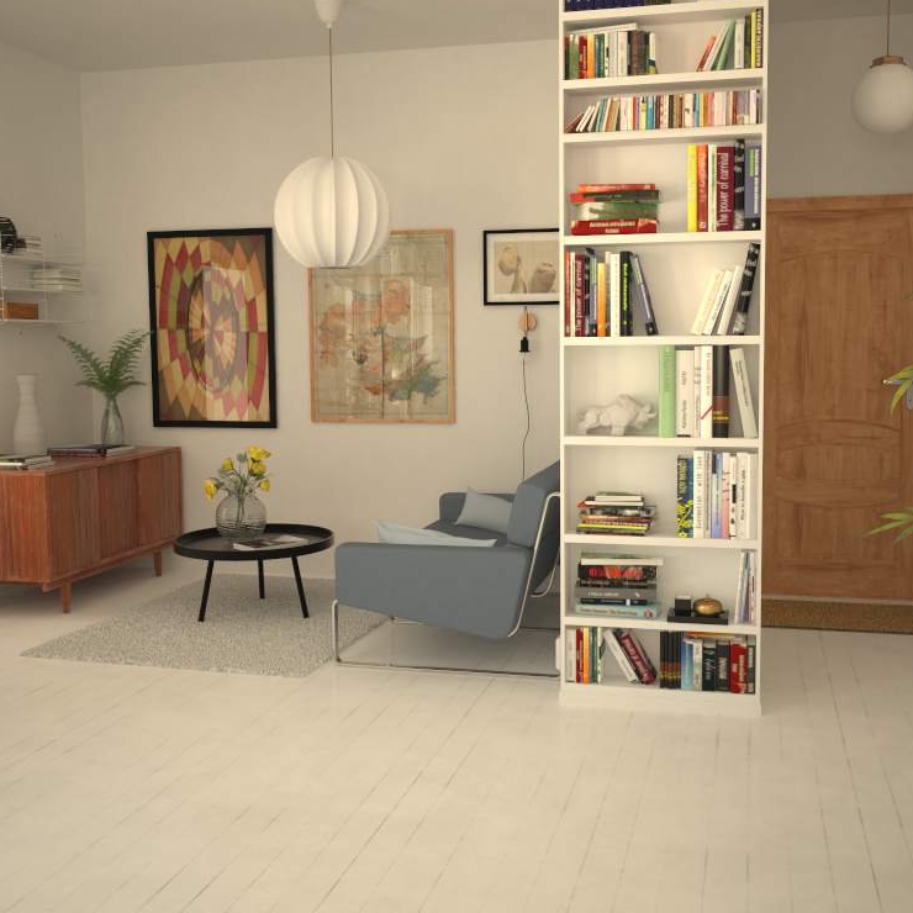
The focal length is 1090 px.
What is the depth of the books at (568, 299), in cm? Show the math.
Endpoints: (568, 251), (568, 337)
Physical size: about 31.6 cm
Size in the image = 337 - 251 = 86 px
Depth = focal length * physical size / size in the image = 1090 * 31.6 / 86 = 400.5 cm
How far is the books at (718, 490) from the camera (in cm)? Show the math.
Endpoints: (719, 453), (717, 538)
Physical size: about 30.6 cm
Size in the image = sqrt((719 - 717)^2 + (538 - 453)^2) = 85 px
Depth = focal length * physical size / size in the image = 1090 * 30.6 / 85 = 392.4 cm
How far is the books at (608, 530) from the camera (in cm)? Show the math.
Endpoints: (577, 528), (647, 531)
Physical size: about 25.5 cm
Size in the image = sqrt((647 - 577)^2 + (531 - 528)^2) = 70 px
Depth = focal length * physical size / size in the image = 1090 * 25.5 / 70 = 397.1 cm
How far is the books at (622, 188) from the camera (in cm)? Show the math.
Endpoints: (578, 189), (656, 188)
Physical size: about 28.3 cm
Size in the image = sqrt((656 - 578)^2 + (189 - 188)^2) = 78 px
Depth = focal length * physical size / size in the image = 1090 * 28.3 / 78 = 395.5 cm
